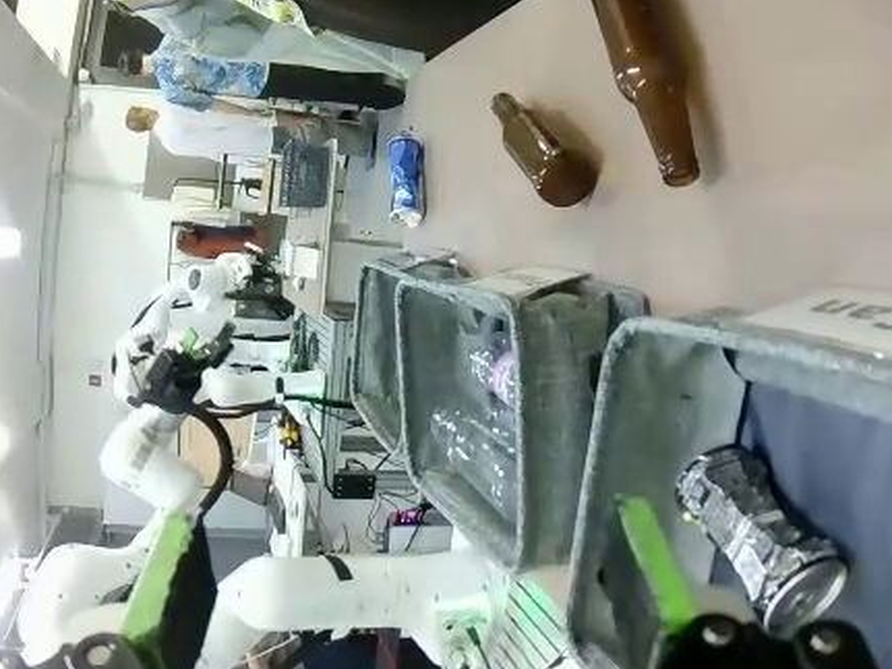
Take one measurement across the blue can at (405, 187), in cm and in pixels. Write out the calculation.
Actual size ≈ 13.6 cm
Edge pixels: (405, 135), (405, 224)
Size in the image = 224 - 135 = 89 px
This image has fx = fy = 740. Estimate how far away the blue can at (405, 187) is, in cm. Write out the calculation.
Depth = focal length × actual size / size in the image = 740 × 13.6 / 89 = 113.1 cm
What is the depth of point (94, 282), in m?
5.310
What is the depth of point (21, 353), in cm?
471.1
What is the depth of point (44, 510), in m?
5.096
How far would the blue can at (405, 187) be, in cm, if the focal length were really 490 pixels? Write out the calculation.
Depth = focal length × actual size / size in the image = 490 × 13.6 / 89 = 74.9 cm
